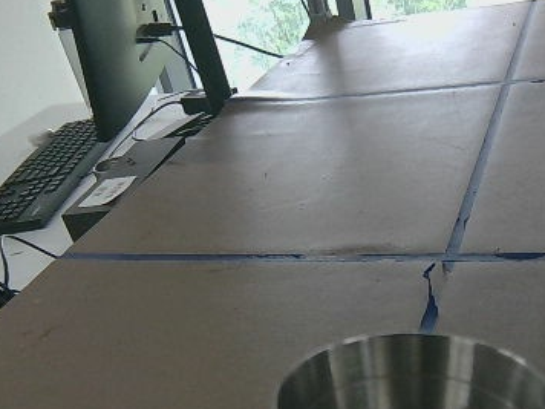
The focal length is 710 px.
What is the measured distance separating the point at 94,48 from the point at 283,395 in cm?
77.2

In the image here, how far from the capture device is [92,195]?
3.177 ft

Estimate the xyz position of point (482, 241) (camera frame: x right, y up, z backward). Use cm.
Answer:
(17.4, -3.0, -57.4)

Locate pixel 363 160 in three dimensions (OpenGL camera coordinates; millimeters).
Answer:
(99, 49, -776)

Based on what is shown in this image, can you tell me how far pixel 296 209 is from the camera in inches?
27.90

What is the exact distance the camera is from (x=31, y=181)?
121.9cm

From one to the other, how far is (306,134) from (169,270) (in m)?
0.301

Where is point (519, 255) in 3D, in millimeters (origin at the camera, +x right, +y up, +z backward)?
(194, -39, -543)

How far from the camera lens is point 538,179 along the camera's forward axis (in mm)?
643

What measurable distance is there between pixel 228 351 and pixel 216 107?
27.94 inches

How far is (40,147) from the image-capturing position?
1.375 meters

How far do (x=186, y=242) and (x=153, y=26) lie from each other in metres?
0.532

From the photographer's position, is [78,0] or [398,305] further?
[78,0]

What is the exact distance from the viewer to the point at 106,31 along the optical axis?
3.071 feet

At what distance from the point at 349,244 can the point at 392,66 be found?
1.622 feet

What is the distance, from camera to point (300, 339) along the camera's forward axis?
1.700 feet

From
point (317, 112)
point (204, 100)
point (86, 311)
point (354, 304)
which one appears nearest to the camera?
point (354, 304)

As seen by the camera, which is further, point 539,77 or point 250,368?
point 539,77

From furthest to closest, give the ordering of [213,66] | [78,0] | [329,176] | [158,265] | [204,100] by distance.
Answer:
[204,100] → [213,66] → [78,0] → [329,176] → [158,265]

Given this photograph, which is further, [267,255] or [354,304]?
[267,255]

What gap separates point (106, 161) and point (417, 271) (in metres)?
0.664

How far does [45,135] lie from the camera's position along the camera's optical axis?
1463 mm

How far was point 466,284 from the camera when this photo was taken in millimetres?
528
